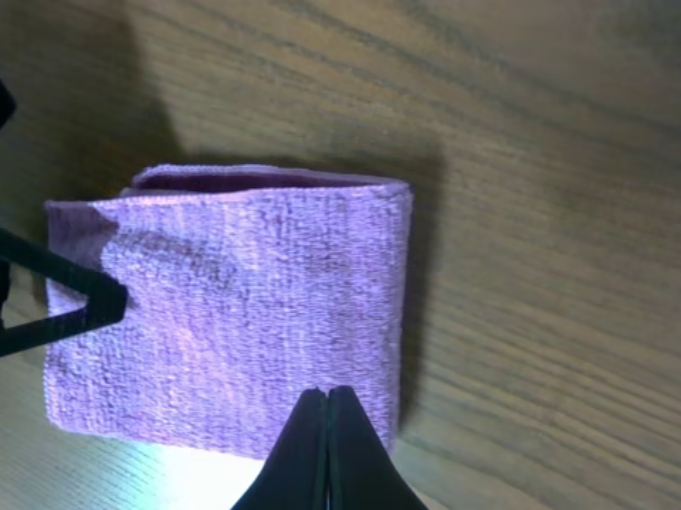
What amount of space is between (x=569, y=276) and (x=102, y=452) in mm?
249

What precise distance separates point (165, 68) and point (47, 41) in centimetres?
7.3

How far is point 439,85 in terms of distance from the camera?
0.196 m

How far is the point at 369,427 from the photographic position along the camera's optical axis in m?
0.075

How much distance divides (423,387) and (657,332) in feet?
0.311

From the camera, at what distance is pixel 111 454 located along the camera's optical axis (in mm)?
243

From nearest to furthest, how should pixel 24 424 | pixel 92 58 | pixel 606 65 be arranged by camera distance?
pixel 606 65 → pixel 92 58 → pixel 24 424

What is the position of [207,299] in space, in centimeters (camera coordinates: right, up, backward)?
(-5.7, -1.9, -19.6)

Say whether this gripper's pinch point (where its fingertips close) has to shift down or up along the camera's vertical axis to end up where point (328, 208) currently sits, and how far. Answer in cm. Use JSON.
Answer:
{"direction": "up", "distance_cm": 5.2}

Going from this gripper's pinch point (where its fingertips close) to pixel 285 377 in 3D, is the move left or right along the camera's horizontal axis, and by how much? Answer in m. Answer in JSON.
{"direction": "left", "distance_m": 0.019}

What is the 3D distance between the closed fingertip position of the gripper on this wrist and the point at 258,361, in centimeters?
10.9

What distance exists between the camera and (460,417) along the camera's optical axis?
20.4 centimetres

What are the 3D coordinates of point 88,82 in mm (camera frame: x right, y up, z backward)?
(-130, 89, -230)

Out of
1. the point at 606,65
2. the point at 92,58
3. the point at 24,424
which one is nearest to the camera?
the point at 606,65

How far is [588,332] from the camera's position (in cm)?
19.1

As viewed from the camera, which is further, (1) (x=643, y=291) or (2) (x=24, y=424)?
(2) (x=24, y=424)

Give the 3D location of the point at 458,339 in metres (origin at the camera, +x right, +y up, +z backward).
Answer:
(0.051, -0.036, -0.201)

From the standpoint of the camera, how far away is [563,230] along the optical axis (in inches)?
7.48

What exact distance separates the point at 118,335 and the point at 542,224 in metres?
0.195

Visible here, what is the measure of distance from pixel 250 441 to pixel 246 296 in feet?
0.223

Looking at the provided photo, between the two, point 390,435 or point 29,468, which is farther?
point 29,468

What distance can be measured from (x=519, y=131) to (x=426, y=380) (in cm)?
11.3

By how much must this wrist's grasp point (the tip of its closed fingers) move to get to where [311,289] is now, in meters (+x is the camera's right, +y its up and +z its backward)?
(-0.008, 0.020, -0.092)

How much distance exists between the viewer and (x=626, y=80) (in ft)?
0.596

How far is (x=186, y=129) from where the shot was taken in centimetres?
22.1

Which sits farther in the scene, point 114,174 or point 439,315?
point 114,174

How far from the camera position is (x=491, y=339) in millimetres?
199
